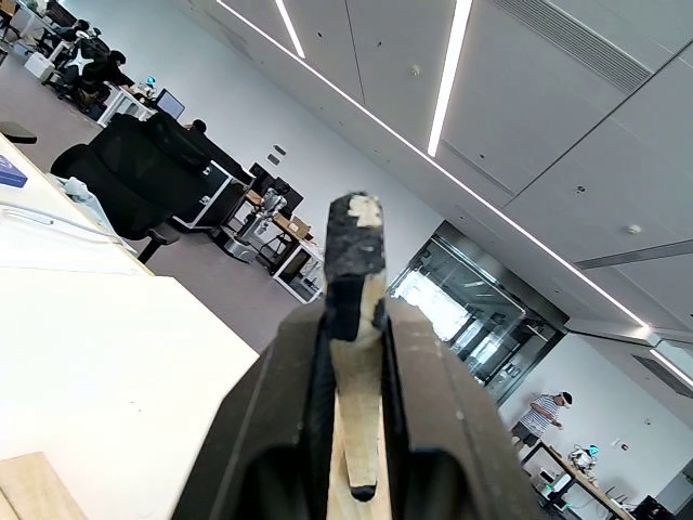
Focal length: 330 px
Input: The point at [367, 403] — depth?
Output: Looking through the camera, the point at [367, 403] is about 88 mm away.
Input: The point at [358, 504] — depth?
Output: Looking through the camera, the point at [358, 504] is about 111 mm away.
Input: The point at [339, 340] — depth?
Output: Looking through the camera, the point at [339, 340] is about 73 mm away.
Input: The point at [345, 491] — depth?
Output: Looking through the camera, the point at [345, 491] is about 109 mm away.
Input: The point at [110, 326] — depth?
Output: Looking through the camera, the point at [110, 326] is about 461 mm away.
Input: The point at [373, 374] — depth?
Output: Looking through the camera, the point at [373, 374] is about 81 mm away.
